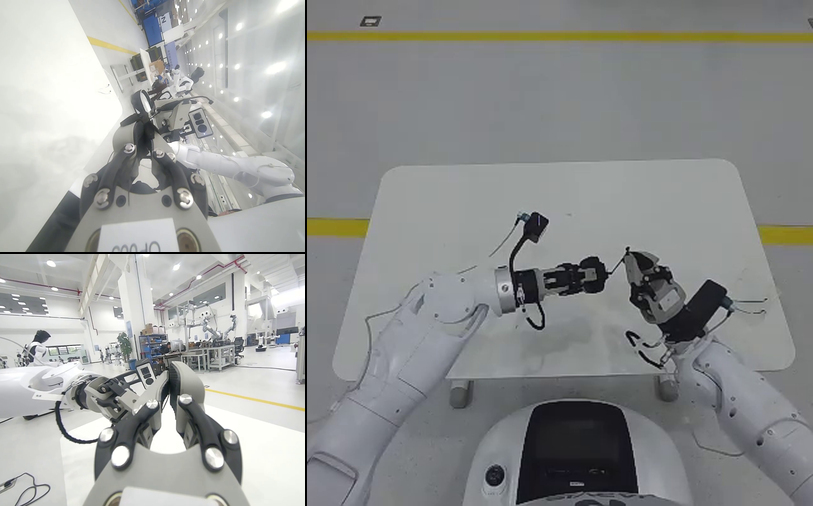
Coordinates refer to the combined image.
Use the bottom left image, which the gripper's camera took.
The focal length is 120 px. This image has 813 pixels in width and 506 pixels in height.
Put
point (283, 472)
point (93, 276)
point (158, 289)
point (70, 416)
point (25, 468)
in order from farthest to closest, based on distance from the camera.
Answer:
point (158, 289) > point (93, 276) > point (70, 416) > point (25, 468) > point (283, 472)

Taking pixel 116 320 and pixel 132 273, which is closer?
pixel 132 273

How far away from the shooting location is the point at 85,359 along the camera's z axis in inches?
295.21

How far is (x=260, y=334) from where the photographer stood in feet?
17.155

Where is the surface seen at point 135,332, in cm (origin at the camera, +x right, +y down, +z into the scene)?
(-57.1, -169.5, 431.3)

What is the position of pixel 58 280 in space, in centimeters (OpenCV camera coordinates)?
(-430.5, -463.0, 597.5)

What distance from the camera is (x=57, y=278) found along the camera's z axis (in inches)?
227.71

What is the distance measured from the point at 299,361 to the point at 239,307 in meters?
4.618

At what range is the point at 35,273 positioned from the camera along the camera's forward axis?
5.418 metres

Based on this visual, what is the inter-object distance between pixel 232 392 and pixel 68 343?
8140 mm

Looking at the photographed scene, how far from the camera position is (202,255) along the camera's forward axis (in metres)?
4.228

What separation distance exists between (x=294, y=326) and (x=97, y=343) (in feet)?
32.497

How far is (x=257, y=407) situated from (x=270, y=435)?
1.689m

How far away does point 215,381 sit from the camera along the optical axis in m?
2.900

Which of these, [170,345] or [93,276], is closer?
[170,345]

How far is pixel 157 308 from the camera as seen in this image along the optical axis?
692.8 cm

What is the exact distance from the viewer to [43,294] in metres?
6.613
